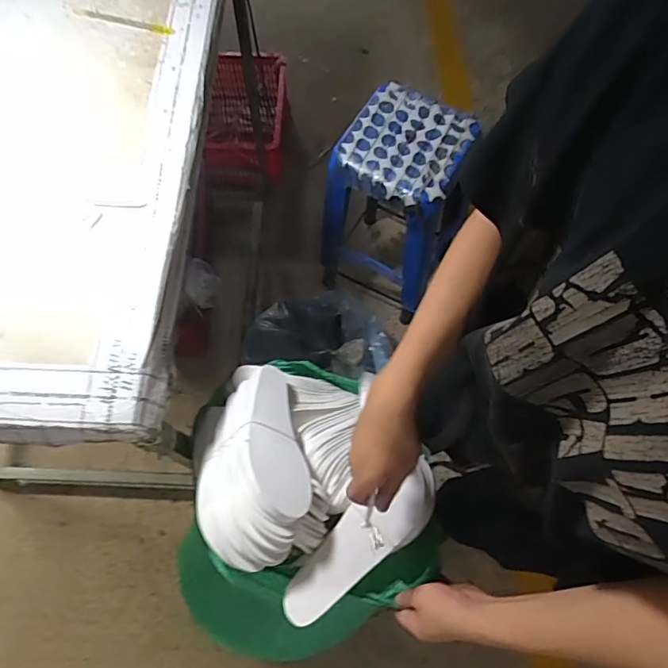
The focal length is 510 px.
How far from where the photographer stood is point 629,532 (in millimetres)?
329

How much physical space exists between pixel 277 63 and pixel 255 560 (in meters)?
1.66

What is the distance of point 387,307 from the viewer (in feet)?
5.29

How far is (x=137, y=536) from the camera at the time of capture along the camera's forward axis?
137.0 centimetres

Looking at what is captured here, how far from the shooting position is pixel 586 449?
1.117 ft

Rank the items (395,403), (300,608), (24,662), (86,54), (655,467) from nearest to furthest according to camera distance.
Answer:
1. (655,467)
2. (395,403)
3. (300,608)
4. (86,54)
5. (24,662)

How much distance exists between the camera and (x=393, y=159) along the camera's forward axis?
110.2cm

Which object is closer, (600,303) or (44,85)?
(600,303)

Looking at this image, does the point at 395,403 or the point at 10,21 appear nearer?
the point at 395,403

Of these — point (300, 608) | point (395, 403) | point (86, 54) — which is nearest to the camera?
point (395, 403)

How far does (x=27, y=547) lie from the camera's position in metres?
1.37

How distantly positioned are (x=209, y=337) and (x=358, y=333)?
1.392ft

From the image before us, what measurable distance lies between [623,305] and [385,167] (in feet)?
2.90

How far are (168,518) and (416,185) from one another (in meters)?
1.06

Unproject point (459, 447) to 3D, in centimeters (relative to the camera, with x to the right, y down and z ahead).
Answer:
(16.7, 15.1, 67.8)

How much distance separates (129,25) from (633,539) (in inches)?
38.92

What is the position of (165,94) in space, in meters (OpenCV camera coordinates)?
(-0.257, -0.366, 0.780)

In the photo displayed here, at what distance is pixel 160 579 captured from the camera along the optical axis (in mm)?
1328

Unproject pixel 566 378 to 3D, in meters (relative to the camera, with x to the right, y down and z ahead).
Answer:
(0.158, 0.030, 0.346)

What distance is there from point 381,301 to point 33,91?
103.8cm

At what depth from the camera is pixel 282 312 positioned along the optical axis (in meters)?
1.36

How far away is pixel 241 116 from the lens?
6.173ft

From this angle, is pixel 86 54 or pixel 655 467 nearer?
pixel 655 467
